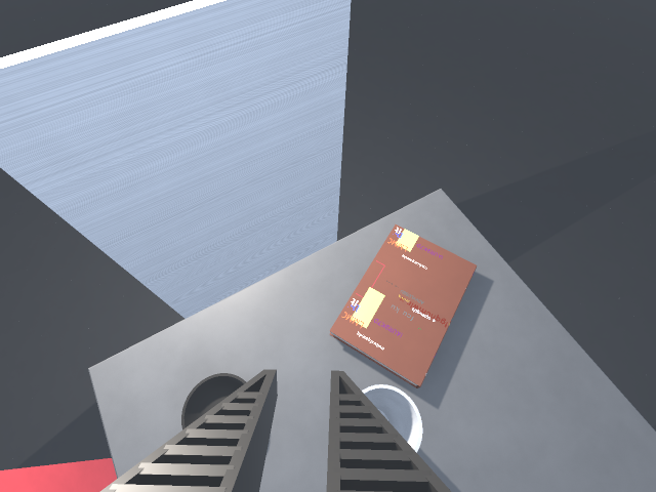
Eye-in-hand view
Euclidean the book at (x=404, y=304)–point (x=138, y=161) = 18.6 inches
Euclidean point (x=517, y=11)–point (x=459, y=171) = 49.0 inches
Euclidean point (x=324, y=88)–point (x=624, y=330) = 49.9 inches
